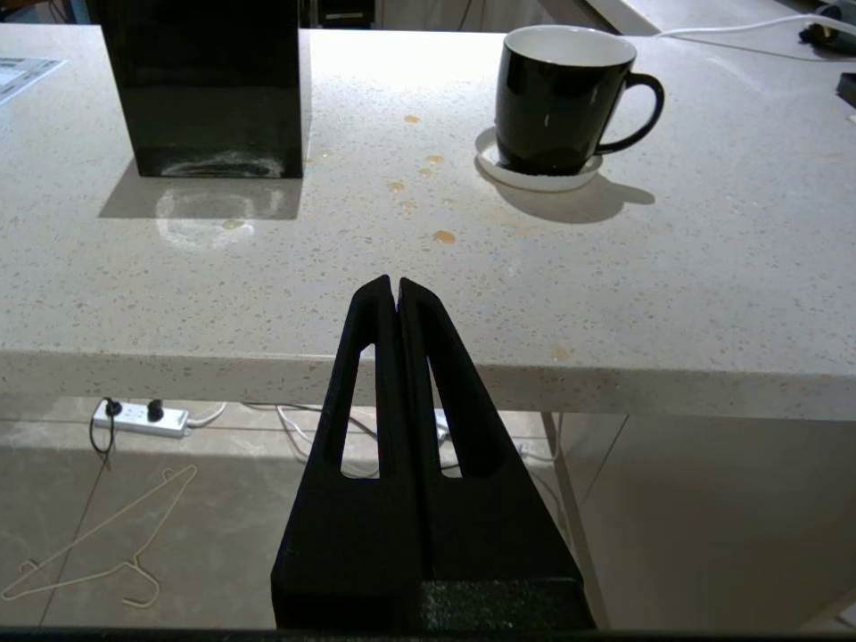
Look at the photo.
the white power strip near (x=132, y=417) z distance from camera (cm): 133.3
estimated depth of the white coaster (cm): 47.9
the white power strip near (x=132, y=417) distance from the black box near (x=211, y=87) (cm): 106.6
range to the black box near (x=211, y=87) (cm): 41.4
